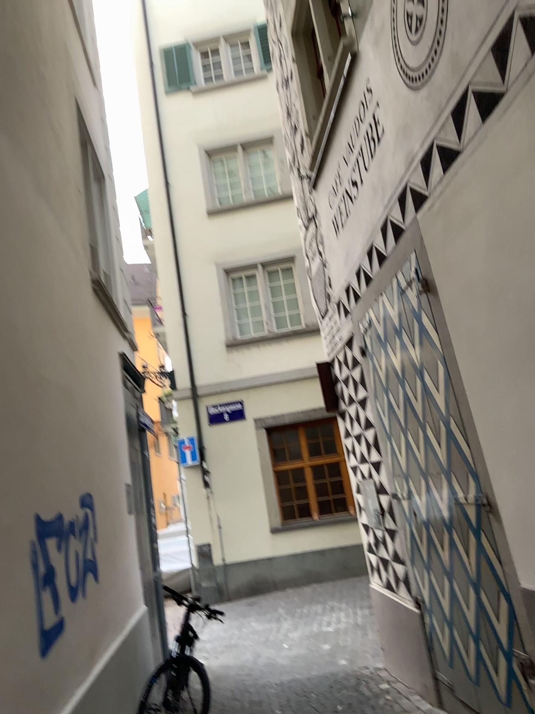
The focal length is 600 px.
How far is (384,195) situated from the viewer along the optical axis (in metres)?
3.55

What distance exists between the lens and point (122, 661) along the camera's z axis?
172 inches

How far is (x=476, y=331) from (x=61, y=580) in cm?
236

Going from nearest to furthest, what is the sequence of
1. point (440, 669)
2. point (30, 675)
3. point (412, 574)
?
point (30, 675), point (440, 669), point (412, 574)

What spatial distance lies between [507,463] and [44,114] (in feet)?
12.2

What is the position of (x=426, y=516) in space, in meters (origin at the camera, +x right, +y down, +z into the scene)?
(1.00, 1.02, 3.77)

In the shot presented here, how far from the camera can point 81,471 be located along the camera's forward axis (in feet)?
12.6

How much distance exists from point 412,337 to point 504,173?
1378 millimetres

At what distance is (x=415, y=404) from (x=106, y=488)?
2.54 m

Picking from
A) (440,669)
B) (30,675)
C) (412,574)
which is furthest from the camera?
(412,574)

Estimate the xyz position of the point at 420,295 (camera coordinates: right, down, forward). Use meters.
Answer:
(0.84, -0.33, 3.30)

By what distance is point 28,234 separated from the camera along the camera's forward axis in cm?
315

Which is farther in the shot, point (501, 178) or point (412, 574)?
point (412, 574)

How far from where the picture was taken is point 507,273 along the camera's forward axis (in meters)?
2.39

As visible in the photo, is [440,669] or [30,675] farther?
[440,669]

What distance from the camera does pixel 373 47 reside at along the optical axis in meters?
3.52

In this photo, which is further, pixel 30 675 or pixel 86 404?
pixel 86 404

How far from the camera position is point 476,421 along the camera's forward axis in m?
2.88

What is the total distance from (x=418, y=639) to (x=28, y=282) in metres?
3.67

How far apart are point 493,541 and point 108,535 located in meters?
2.86

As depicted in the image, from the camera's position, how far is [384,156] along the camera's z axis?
3.51 meters

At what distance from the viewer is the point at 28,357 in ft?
9.28

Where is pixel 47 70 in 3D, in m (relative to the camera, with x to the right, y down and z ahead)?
(-1.69, -2.17, 4.53)
